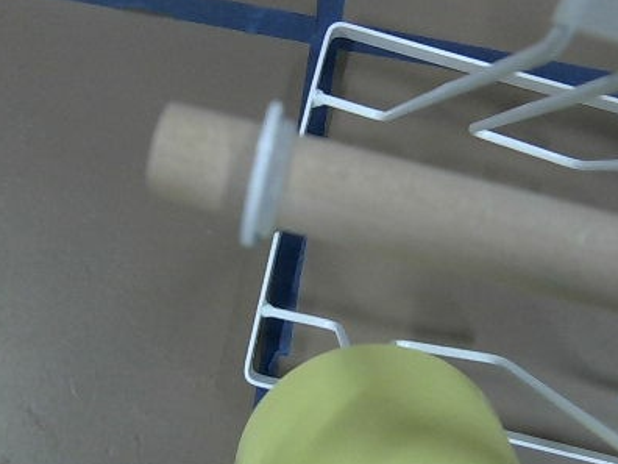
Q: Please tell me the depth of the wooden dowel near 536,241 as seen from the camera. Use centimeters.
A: 9.6 cm or so.
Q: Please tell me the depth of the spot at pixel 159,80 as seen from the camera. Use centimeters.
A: 26.9 cm or so.
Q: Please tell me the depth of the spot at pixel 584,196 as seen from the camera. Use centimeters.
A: 26.7 cm or so.
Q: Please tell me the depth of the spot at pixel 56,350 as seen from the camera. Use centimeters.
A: 27.0 cm or so.
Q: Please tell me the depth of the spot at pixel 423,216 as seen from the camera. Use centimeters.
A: 9.6 cm or so.
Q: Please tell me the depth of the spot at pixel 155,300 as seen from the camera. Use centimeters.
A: 27.0 cm or so.
